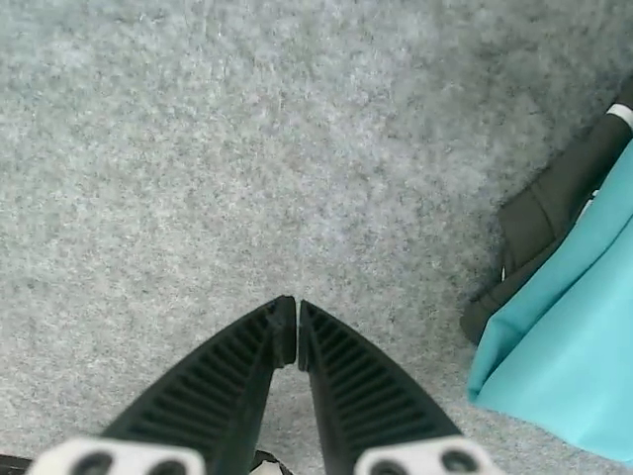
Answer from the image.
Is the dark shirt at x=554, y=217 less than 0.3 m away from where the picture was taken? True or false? True
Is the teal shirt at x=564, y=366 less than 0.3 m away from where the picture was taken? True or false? True
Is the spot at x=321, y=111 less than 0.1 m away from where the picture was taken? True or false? False
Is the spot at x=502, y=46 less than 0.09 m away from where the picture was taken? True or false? False
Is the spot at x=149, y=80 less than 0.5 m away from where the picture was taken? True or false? True
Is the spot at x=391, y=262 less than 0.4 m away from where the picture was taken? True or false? True
